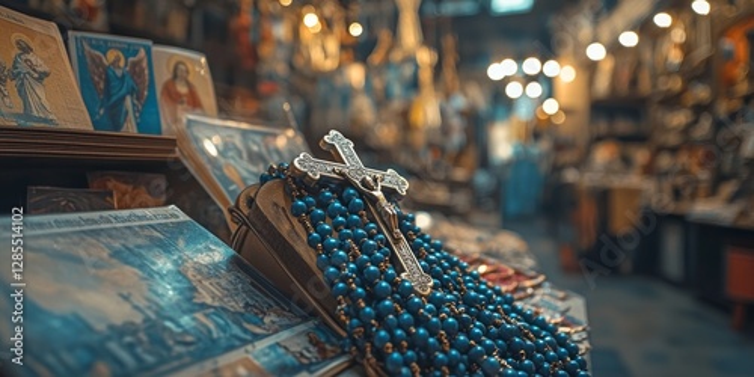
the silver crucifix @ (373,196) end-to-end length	5.2 cm
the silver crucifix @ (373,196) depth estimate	19.7 cm
